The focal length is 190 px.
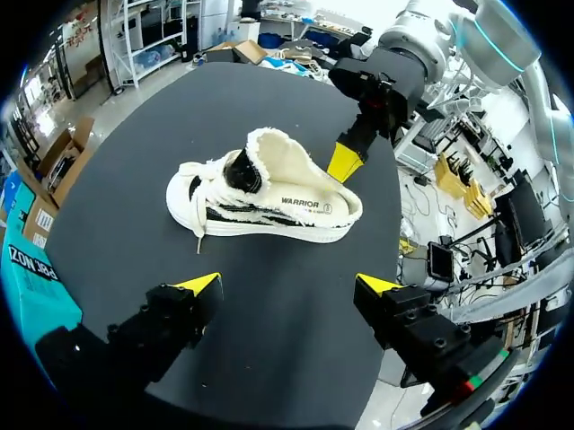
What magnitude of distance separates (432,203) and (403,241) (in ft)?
2.425

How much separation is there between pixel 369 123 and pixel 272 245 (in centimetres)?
18.9

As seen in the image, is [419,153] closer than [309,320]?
No

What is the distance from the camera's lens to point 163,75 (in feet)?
5.790

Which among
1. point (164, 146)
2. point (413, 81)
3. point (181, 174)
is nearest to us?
point (413, 81)

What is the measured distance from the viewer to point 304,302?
0.725 ft

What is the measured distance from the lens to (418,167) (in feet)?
4.857

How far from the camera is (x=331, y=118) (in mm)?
408

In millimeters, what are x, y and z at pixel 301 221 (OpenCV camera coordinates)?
(14, 6, 190)

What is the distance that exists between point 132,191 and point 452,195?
2.631 meters

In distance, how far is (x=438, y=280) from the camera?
2.374 feet

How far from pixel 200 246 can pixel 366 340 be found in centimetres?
26.1

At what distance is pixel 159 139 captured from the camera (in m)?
0.298

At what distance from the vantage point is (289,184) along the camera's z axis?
0.850 feet

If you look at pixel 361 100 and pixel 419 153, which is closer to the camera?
pixel 361 100

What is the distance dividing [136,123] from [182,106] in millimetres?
130

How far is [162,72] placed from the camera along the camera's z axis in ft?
5.972

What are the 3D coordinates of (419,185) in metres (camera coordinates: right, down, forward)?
(1.329, -0.288, 1.548)

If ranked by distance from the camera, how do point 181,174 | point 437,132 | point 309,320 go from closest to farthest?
1. point 181,174
2. point 309,320
3. point 437,132

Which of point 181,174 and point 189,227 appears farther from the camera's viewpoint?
point 189,227

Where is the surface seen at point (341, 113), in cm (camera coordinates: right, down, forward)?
(14.3, -26.6, 43.2)

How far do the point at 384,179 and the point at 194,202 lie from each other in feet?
1.128

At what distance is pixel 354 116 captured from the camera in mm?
439
